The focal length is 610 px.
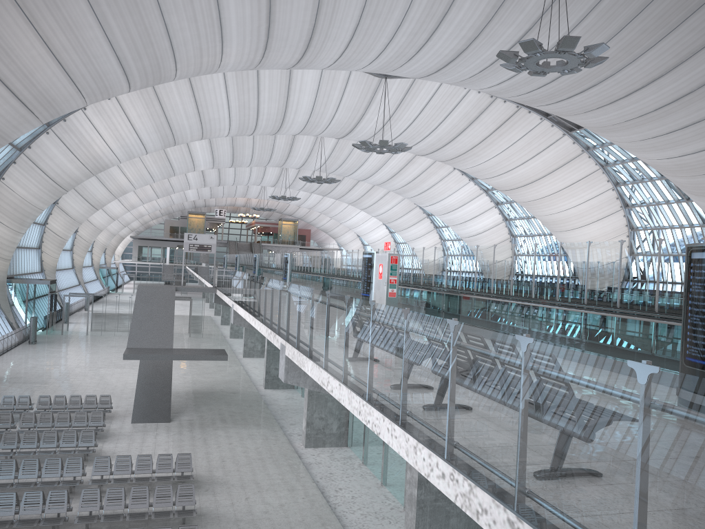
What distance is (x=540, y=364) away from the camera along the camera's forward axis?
137 inches

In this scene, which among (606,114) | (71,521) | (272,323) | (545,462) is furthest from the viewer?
(606,114)

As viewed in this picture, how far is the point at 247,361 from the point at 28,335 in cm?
1709

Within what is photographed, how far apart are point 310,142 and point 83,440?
45.8 m

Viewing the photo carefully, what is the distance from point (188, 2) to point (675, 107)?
24786 millimetres

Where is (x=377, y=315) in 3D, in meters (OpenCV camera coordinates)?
(0.26, 0.52, 6.25)

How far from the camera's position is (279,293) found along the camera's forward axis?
39.5 feet

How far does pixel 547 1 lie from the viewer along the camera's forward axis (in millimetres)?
26221

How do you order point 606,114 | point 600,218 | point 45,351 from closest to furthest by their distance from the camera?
point 606,114, point 45,351, point 600,218

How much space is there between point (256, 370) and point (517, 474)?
3375cm

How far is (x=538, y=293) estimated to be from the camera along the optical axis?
14366 millimetres

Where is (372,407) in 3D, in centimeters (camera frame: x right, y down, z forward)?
(20, 148, 631)

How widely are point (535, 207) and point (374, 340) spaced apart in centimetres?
5098

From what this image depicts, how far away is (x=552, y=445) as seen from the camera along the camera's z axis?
3.33 metres

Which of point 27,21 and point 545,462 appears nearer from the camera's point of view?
point 545,462

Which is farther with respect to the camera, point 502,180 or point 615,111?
point 502,180

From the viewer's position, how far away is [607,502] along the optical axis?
289 centimetres

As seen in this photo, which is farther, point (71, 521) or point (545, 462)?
point (71, 521)

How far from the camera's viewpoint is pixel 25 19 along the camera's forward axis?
2114cm

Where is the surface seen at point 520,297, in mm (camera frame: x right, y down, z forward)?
(4007, 778, 14532)

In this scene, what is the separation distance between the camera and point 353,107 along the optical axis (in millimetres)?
44164

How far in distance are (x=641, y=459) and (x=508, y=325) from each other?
33.4 feet

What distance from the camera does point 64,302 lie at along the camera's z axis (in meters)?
46.3
